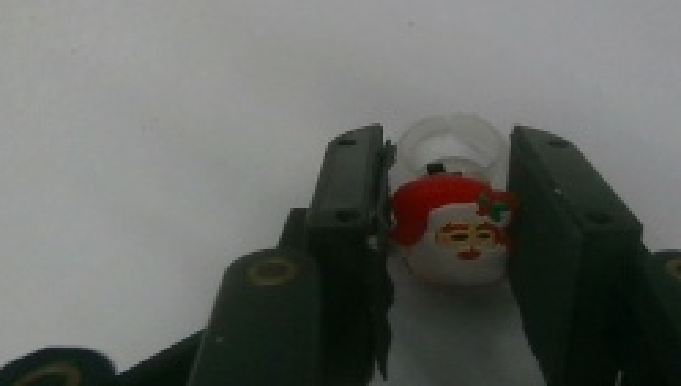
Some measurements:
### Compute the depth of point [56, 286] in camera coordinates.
0.116 m

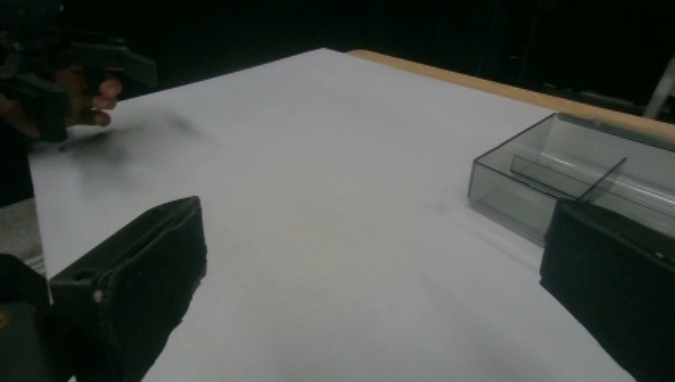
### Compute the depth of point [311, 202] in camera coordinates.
0.293 m

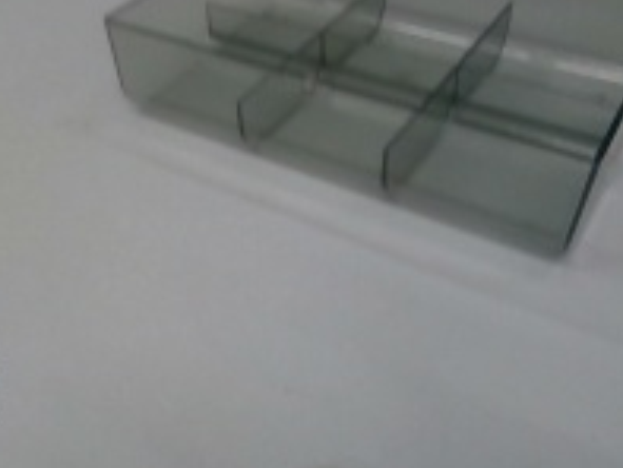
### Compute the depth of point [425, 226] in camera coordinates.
0.241 m

